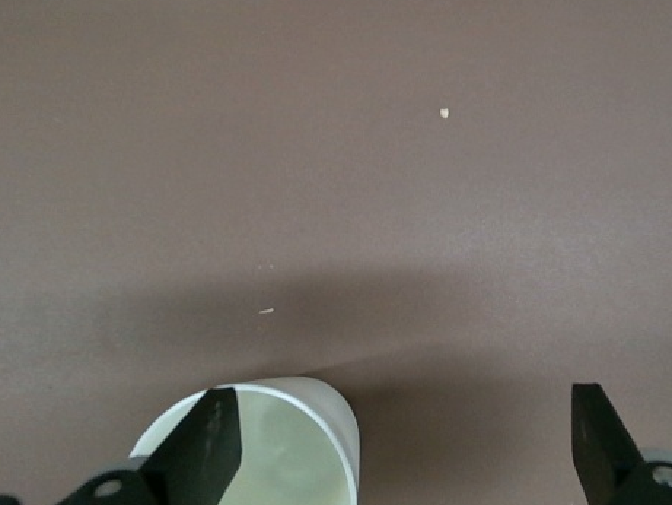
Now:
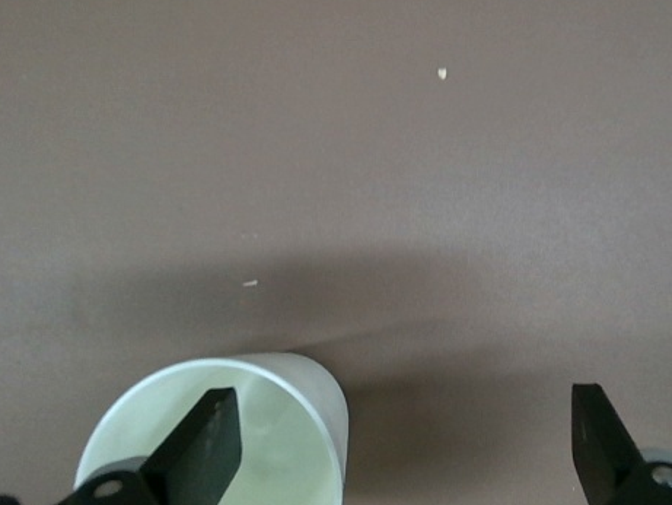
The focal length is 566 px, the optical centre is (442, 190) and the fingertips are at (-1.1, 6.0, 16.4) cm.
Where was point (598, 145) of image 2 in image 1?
[590, 178]
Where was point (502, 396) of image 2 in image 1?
[504, 417]
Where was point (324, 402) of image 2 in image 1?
[337, 422]
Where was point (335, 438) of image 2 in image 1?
[348, 456]
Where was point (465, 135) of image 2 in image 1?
[466, 170]
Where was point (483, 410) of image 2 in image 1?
[486, 430]
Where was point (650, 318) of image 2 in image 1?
[642, 341]
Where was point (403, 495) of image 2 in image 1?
out of view
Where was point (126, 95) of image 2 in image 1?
[148, 136]
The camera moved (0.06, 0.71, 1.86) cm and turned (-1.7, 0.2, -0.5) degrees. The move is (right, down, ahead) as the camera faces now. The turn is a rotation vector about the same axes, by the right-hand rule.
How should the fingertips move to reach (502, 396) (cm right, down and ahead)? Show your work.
Match in image 1: (504, 417)
Lens distortion: small
Corrected for the turn = (504, 417) rotated by (1.7, -0.2, 0.5) degrees = (499, 398)
Parallax in x = 499 - 502 = -3 px, too small to triangulate
Depth ≈ 24.1 cm
Right of the camera = (x - centre x) · depth / focal length = (502 - 442) · 24.1 / 566 = 2.6 cm
Down from the camera = (y - centre y) · depth / focal length = (396 - 190) · 24.1 / 566 = 8.8 cm
Offset = (right, down, depth) - fingertips = (2.6, 8.8, 24.1) - (-1.1, 6.0, 16.4) = (3.7, 2.8, 7.7) cm
Between the fingers? no
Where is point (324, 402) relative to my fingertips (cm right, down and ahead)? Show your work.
Match in image 1: (337, 422)
Lens distortion: small, but there's too little parallax to triangulate reliably
Depth ≈ 18.9 cm
Right of the camera = (x - centre x) · depth / focal length = (324 - 442) · 18.9 / 566 = -3.9 cm
Down from the camera = (y - centre y) · depth / focal length = (402 - 190) · 18.9 / 566 = 7.1 cm
Offset = (right, down, depth) - fingertips = (-3.9, 7.1, 18.9) - (-1.1, 6.0, 16.4) = (-2.8, 1.1, 2.5) cm
Between the fingers? no
